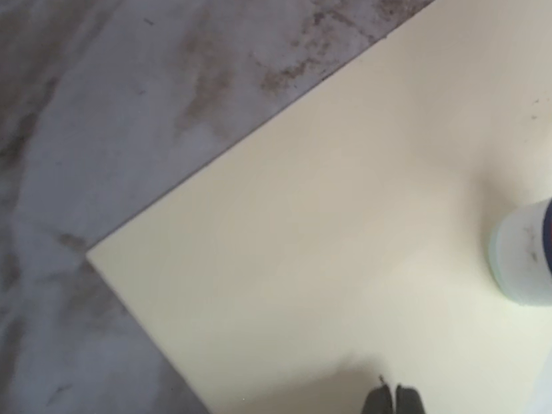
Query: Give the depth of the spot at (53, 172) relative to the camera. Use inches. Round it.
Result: 4 in
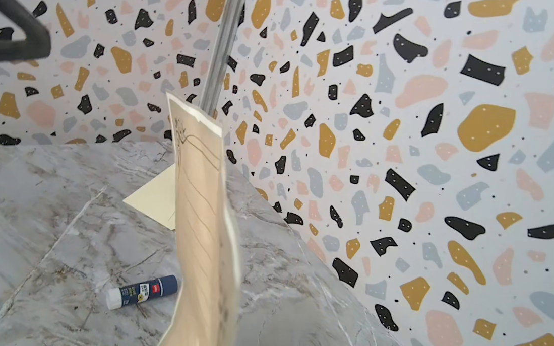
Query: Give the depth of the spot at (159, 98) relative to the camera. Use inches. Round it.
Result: 33 in
